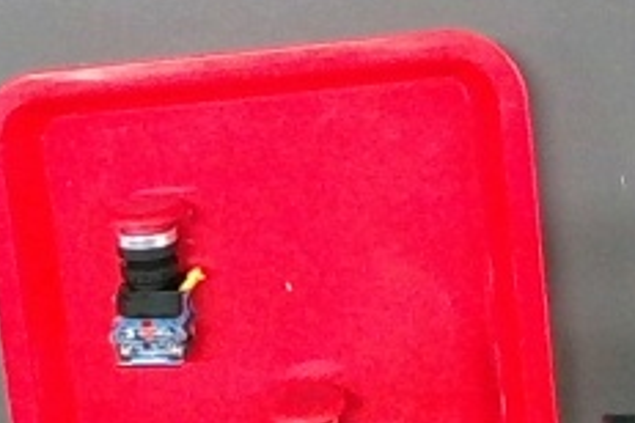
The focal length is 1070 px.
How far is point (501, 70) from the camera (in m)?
0.49
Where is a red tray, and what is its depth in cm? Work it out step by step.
Pixel: (355, 177)
Edge pixels: (11, 413), (547, 359)
Apparent span = sqrt((547 - 11)^2 + (413 - 359)^2) = 539 px
Real span ≈ 26.6 cm
Depth = focal length * real span / apparent span = 1070 * 26.6 / 539 = 52.8 cm
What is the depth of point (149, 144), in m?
0.53
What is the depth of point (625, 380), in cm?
53.0
